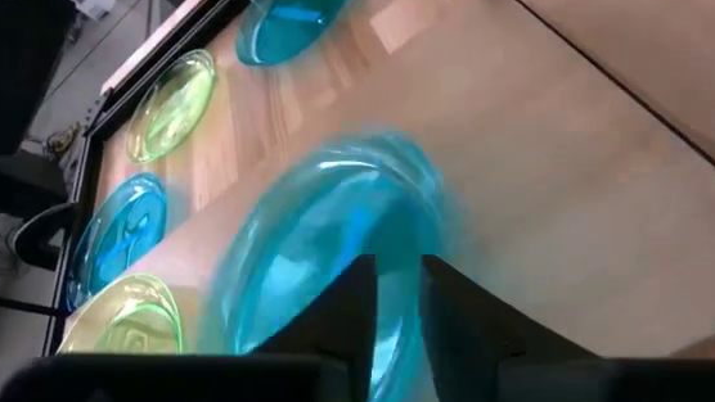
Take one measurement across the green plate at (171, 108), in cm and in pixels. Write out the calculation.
Actual size ≈ 15.8 cm
Edge pixels: (133, 159), (210, 57)
Size in pixels = sqrt((210 - 133)^2 + (159 - 57)^2) = 128 px
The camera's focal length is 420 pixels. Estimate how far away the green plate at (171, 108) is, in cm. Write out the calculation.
Depth = focal length * actual size / size in pixels = 420 * 15.8 / 128 = 51.8 cm
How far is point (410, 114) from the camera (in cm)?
21.9
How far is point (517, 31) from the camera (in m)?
0.204
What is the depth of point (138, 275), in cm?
30.5
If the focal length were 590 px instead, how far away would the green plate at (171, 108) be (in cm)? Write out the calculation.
Depth = focal length * actual size / size in pixels = 590 * 15.8 / 128 = 72.8 cm
